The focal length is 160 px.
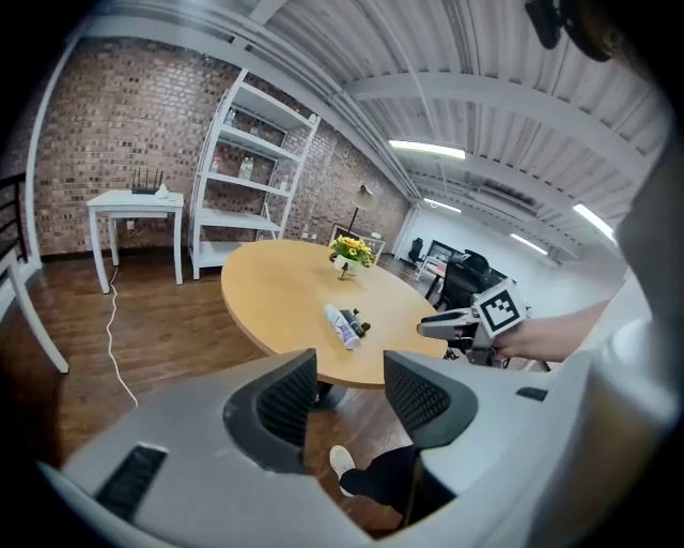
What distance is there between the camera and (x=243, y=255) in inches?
23.26

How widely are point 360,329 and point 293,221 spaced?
2.625m

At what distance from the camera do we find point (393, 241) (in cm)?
634.3

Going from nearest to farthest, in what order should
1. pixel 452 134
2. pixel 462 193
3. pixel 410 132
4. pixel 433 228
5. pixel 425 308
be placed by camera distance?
pixel 425 308 → pixel 452 134 → pixel 410 132 → pixel 462 193 → pixel 433 228

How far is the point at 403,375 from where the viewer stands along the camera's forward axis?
0.241ft

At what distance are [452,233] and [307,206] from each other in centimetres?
478.6

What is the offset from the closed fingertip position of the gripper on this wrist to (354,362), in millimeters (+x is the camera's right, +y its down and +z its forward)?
(13, 154, 223)

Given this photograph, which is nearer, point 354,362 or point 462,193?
point 354,362

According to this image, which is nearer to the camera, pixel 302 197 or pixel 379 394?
pixel 379 394

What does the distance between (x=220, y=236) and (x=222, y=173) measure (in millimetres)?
820

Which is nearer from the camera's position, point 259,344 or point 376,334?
point 259,344

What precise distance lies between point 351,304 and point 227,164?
2.248m

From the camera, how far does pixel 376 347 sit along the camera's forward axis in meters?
0.403

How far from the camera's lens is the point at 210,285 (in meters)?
1.361

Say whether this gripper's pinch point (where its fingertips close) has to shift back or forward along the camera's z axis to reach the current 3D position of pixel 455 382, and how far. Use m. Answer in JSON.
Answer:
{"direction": "back", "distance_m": 0.062}

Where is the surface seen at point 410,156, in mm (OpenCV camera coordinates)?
(1509, -2604, 3110)

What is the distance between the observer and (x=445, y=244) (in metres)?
4.977

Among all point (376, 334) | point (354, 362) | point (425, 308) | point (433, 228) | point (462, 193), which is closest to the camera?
point (354, 362)

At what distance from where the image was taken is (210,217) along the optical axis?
1.293 metres

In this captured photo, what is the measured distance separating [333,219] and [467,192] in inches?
134.16

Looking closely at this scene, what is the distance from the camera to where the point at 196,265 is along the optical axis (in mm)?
1256

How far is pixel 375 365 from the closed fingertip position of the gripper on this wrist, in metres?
0.296

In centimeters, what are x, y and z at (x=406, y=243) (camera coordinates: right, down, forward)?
(230.1, -99.6, 577.9)

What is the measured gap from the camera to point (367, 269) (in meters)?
1.036

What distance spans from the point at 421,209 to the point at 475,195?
2.345 meters

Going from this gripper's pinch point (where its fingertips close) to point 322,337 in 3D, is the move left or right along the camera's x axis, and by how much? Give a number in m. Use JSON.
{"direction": "left", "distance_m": 0.063}

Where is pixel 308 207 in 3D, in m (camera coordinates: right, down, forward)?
(-0.662, -1.135, 2.756)
